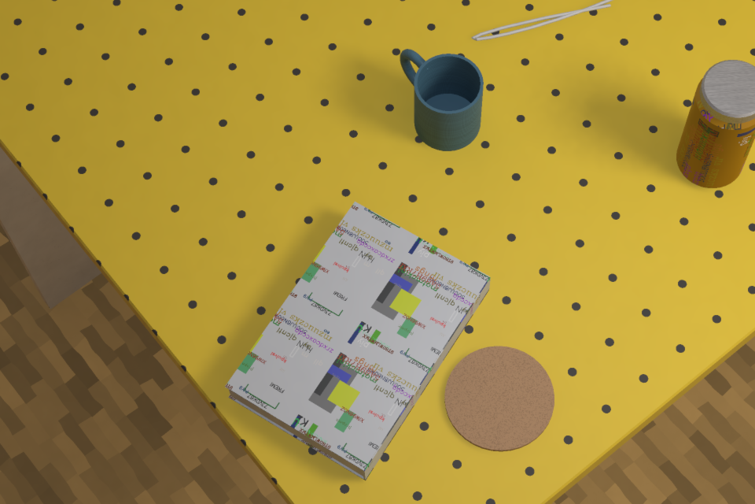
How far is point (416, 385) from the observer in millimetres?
1432

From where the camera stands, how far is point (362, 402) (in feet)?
4.681

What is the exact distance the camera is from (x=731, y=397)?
90.50 inches

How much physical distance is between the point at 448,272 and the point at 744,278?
0.286 meters

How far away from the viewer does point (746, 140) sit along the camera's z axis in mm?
1456

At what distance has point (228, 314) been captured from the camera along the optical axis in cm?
149.9

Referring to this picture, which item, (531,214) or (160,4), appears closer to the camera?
(531,214)

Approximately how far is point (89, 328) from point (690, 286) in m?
1.140

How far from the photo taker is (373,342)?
57.11 inches

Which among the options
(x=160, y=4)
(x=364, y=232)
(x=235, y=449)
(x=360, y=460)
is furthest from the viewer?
(x=235, y=449)

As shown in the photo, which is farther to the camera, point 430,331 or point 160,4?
point 160,4

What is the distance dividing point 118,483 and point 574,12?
1.042 m

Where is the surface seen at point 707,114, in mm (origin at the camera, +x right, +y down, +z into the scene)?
(302, -126, 1433)

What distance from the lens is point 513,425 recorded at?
1.442 metres

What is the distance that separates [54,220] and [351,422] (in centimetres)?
90.6

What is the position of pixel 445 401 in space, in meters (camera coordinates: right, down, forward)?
(0.063, 0.138, 1.453)

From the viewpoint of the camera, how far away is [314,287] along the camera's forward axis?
1475mm
